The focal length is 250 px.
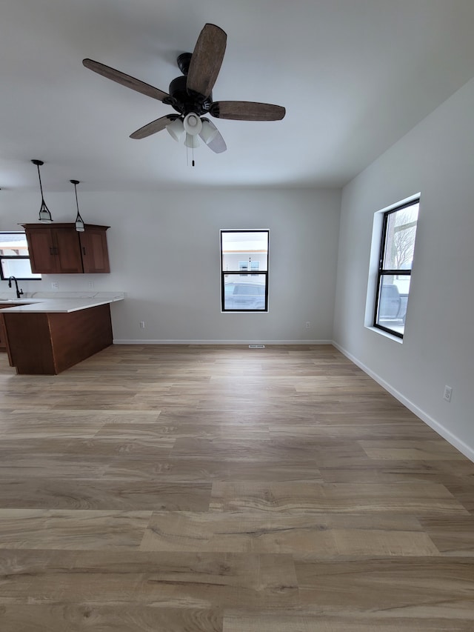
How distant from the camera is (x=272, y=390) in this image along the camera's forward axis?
9.60ft

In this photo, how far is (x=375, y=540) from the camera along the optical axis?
130 centimetres

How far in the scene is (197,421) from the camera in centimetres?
232

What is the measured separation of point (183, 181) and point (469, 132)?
3.35 m

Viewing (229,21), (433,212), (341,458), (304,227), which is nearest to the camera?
(229,21)

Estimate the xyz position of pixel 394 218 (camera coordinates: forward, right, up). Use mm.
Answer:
(3000, 1900, 1180)

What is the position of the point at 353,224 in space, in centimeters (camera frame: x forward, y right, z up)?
(381, 179, 140)

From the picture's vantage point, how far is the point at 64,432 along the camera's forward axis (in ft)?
7.16

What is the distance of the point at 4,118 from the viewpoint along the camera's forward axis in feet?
7.26

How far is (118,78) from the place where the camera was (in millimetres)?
1365

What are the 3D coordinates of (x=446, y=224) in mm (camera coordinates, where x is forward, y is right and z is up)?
(2068, 1742, 765)

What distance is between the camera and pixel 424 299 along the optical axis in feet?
7.56

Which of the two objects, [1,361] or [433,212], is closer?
[433,212]

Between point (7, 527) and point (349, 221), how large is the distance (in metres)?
4.82

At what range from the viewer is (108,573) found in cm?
116

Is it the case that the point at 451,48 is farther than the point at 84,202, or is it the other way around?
the point at 84,202

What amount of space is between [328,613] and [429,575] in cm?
53

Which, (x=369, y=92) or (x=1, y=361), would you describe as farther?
(x=1, y=361)

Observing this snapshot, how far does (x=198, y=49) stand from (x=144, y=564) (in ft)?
8.27

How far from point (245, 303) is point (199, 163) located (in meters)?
2.40

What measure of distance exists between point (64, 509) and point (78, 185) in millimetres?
4527

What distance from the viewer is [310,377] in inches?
128

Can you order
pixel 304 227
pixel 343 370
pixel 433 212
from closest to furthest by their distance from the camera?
pixel 433 212 < pixel 343 370 < pixel 304 227
